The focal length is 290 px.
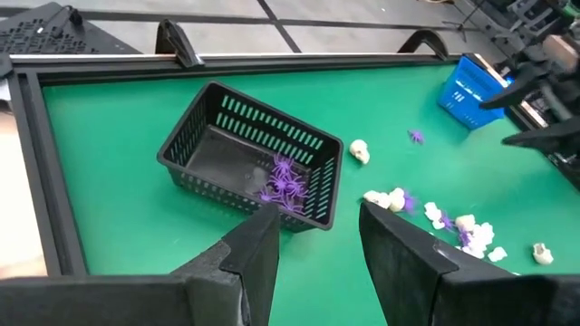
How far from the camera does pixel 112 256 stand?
226 mm

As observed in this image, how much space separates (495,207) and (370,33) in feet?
7.819

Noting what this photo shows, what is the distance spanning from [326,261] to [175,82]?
266 millimetres

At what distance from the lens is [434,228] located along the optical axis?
1.280ft

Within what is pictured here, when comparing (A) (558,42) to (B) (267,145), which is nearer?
(B) (267,145)

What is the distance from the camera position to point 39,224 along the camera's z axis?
0.667 ft

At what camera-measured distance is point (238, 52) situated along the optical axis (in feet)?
5.559

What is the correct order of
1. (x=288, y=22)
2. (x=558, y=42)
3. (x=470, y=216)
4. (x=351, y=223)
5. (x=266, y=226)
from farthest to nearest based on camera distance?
(x=288, y=22) → (x=558, y=42) → (x=470, y=216) → (x=351, y=223) → (x=266, y=226)

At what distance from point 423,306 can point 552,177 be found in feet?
2.528

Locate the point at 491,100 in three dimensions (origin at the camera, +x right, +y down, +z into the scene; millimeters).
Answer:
(281, -92, 410)

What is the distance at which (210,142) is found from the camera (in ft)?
1.061

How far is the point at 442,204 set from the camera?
425 mm

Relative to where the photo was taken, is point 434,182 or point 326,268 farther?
point 434,182

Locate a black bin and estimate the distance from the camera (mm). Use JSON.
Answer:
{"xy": [255, 158], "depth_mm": 335}

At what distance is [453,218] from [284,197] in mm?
263

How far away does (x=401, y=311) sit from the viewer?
75 mm

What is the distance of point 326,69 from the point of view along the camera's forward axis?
0.486 metres

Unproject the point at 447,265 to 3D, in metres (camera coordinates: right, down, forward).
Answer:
(0.033, 0.021, 0.061)
